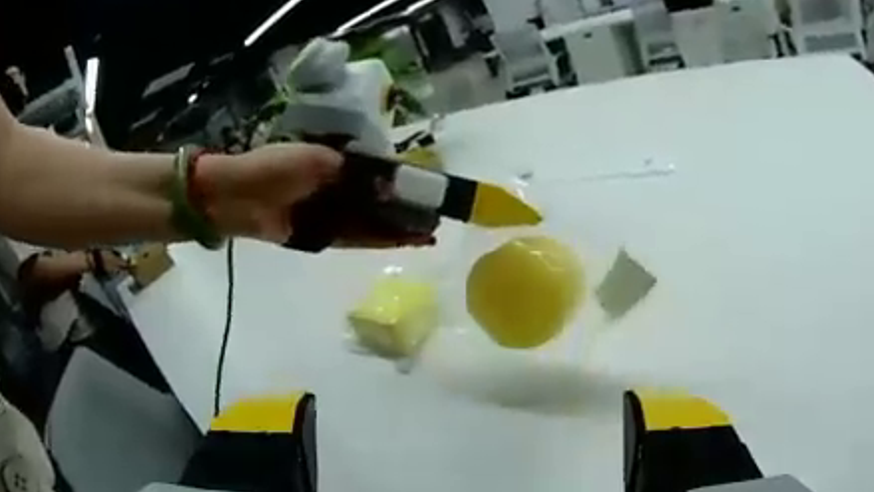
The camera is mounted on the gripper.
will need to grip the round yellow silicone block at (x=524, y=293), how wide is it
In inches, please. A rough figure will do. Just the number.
3

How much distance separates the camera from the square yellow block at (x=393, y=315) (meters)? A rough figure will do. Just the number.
0.40

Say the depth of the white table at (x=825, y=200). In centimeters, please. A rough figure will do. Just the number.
34

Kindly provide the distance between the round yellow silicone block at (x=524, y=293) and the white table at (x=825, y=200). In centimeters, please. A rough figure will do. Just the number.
36

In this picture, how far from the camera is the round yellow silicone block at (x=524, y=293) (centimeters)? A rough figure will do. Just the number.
27

